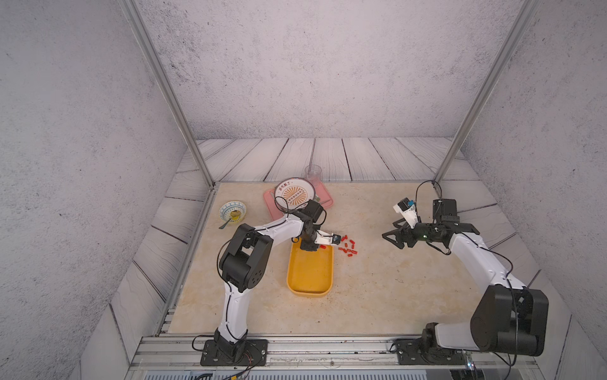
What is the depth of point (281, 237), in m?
0.638
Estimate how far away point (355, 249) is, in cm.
99.1
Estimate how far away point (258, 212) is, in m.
1.121
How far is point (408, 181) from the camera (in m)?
1.271
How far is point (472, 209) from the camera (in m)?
1.007
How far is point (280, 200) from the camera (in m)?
1.138
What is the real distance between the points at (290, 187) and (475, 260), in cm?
84.1
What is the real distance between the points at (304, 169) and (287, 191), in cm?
13.8
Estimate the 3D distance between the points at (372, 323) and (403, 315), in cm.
11.4
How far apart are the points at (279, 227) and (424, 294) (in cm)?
61.3
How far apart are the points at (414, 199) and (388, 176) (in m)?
0.545
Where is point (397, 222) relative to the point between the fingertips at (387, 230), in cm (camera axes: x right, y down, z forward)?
3.9, -2.6, 0.9
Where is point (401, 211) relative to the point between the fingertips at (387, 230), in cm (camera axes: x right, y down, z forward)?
1.7, -7.1, -8.4
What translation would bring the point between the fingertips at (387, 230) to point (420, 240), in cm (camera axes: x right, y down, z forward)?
7.2, 1.8, -10.0
